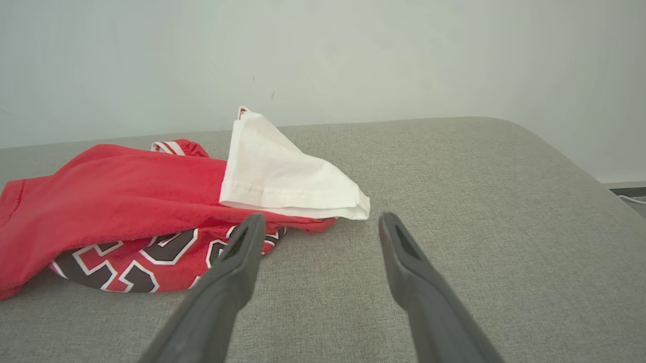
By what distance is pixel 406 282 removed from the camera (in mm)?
77

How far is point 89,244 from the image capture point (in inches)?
7.50

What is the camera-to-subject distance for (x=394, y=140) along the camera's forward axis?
1.325 ft

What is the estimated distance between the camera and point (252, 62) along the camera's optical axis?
0.548m

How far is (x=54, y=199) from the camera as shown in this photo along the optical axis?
22.4 cm

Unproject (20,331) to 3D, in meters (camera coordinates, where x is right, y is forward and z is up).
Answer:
(-0.218, 0.197, -0.108)

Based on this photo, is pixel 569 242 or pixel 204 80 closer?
pixel 569 242

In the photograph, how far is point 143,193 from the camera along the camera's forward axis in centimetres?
22.1

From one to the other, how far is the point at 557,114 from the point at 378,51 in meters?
0.448

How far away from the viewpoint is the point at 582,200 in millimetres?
300

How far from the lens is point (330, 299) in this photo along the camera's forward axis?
0.211m

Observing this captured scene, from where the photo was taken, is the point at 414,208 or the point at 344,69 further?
the point at 344,69

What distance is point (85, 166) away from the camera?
10.29 inches

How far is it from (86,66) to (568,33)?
91.8 cm

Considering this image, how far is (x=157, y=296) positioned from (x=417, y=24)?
0.563 meters

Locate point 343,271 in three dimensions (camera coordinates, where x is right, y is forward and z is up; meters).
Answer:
(0.017, 0.228, -0.072)

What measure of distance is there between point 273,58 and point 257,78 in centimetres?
4.9

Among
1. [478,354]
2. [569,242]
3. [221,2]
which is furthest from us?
[221,2]

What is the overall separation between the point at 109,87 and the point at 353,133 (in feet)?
1.621

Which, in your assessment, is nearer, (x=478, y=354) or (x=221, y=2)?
(x=478, y=354)

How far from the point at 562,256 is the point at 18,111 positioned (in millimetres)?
931

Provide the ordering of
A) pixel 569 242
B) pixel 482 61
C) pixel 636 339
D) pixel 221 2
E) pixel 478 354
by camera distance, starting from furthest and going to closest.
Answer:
pixel 482 61, pixel 221 2, pixel 569 242, pixel 636 339, pixel 478 354

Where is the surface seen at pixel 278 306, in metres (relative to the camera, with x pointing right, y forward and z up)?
(-0.032, 0.208, -0.091)
